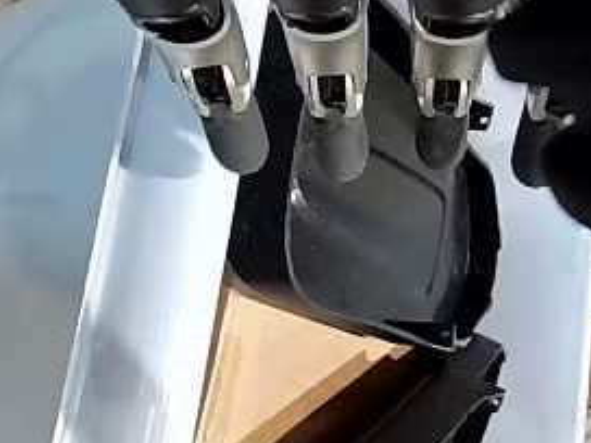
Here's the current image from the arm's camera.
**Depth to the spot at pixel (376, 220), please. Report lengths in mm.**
Approximately 364 mm.

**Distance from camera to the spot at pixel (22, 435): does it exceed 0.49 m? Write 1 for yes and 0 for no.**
0

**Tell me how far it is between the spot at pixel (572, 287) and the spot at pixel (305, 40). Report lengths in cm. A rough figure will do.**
Just about 42 cm.

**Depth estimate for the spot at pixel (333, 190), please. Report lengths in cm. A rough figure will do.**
Maybe 33 cm.

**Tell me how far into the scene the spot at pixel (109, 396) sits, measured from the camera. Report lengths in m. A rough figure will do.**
The camera is 0.16 m from the spot at pixel (109, 396).

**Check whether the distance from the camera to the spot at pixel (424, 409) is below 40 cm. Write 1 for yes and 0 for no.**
1

